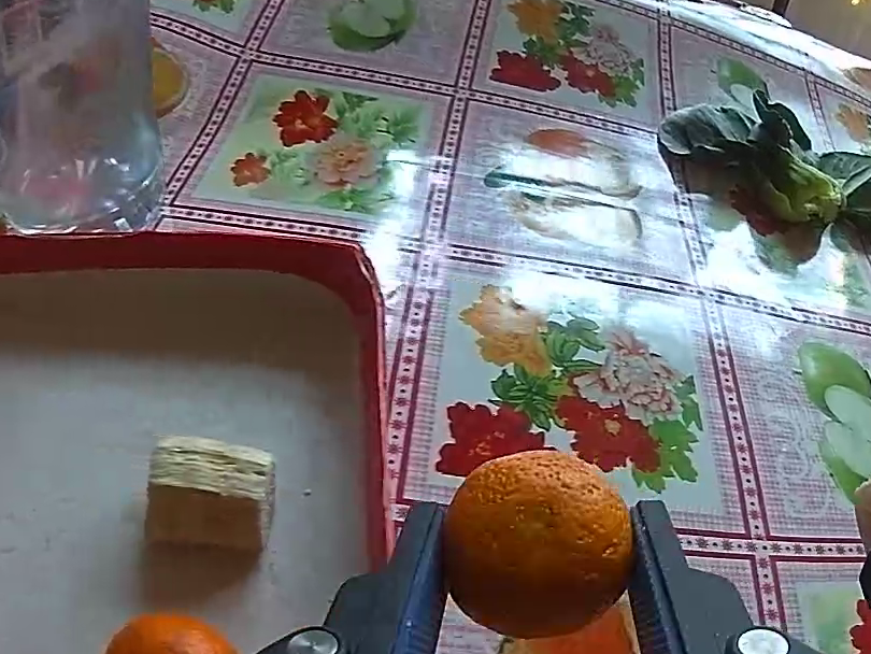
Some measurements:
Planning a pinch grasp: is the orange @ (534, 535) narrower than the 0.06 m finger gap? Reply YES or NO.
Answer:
YES
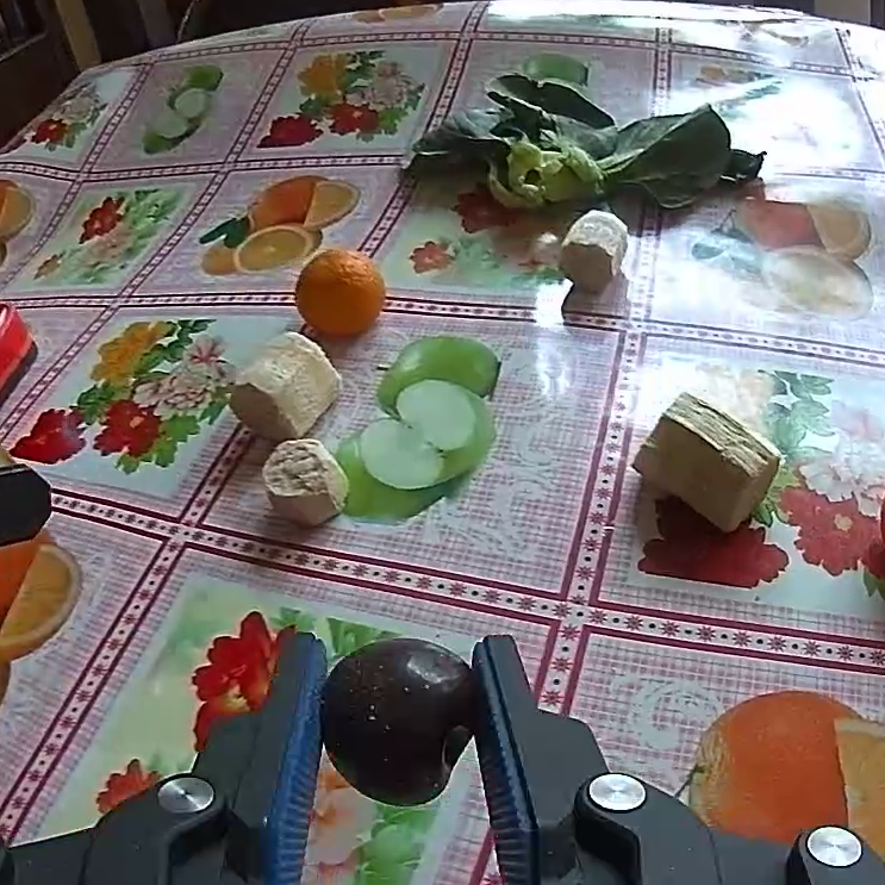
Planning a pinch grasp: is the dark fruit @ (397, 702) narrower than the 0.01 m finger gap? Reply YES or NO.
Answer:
NO
